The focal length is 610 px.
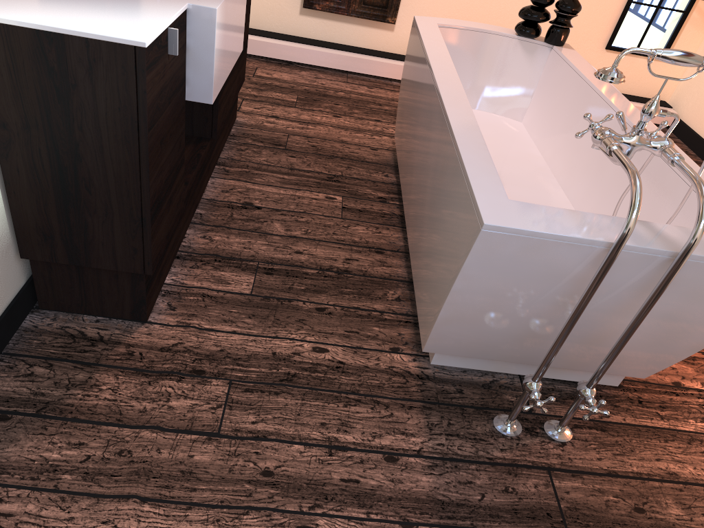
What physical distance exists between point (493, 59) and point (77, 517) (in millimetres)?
2761

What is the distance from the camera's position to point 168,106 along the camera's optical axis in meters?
1.62

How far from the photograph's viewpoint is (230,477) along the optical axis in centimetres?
151

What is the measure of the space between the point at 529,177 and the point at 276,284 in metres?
1.18

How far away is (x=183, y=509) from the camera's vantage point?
4.68 ft

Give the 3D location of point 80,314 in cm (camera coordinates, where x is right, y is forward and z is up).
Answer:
(-83, 187, -8)

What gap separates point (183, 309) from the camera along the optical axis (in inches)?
77.5

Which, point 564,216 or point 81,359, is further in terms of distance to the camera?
point 81,359

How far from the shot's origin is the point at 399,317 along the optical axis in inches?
83.8

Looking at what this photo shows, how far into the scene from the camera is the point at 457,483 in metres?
1.62

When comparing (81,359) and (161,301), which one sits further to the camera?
(161,301)

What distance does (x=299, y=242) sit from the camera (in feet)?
7.90

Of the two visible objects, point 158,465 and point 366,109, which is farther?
point 366,109

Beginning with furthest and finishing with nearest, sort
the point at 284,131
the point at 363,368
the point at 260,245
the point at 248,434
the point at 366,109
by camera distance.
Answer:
the point at 366,109 > the point at 284,131 > the point at 260,245 > the point at 363,368 > the point at 248,434

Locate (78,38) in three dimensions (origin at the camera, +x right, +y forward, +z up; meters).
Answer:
(-0.59, 1.32, 0.54)

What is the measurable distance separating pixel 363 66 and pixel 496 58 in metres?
1.40

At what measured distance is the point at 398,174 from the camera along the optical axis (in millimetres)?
3086

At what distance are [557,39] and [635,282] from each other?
195 cm

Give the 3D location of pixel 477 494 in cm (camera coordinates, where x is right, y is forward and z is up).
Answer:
(33, 160, -54)

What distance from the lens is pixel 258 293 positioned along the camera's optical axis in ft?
6.89

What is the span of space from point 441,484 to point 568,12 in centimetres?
237

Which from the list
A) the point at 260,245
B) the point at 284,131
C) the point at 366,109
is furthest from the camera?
the point at 366,109

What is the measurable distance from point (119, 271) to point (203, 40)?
2.29ft
